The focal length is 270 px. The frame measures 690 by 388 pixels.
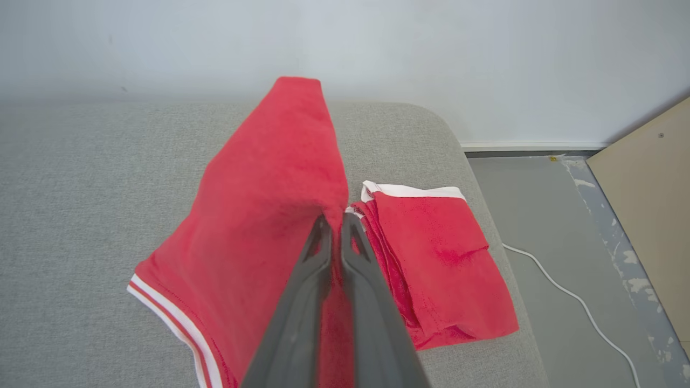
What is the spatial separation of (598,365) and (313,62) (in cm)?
93.8

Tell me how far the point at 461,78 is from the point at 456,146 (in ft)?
0.688

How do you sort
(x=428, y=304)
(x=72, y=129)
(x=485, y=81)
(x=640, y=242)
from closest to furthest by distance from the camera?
(x=428, y=304) < (x=72, y=129) < (x=485, y=81) < (x=640, y=242)

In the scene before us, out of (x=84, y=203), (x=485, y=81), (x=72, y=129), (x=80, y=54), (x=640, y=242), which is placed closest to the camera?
(x=84, y=203)

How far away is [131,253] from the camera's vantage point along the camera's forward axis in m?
0.239

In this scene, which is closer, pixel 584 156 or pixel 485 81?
pixel 485 81

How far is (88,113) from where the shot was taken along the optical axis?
1.014ft

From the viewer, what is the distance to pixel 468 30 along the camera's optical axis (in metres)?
0.432

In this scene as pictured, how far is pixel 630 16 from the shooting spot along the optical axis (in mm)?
435

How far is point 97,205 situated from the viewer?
9.95 inches

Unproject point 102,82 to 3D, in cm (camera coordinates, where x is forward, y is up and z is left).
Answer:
(41.5, 21.5, 39.7)

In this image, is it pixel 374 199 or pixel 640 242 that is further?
pixel 640 242

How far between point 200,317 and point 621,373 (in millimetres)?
954

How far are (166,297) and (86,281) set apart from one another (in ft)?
0.261

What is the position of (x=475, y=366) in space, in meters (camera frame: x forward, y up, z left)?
(0.263, -0.152, -0.130)

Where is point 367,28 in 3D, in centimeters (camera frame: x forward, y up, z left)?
(40.6, 28.9, -3.4)

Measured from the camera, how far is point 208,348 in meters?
0.207

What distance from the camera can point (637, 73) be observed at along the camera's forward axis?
0.564m

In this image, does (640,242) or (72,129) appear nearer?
(72,129)

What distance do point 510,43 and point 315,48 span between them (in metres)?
0.346

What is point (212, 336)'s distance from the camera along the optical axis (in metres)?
0.201

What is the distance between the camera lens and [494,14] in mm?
411

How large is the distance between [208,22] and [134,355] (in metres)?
0.417
